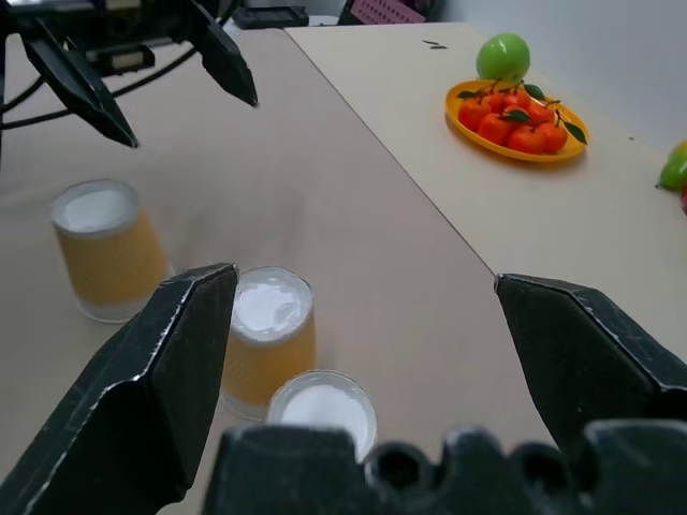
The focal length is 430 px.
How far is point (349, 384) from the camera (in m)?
0.209
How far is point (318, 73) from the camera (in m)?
0.630
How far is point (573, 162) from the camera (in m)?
0.544
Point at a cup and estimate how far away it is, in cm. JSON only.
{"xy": [118, 265], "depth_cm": 27.4}
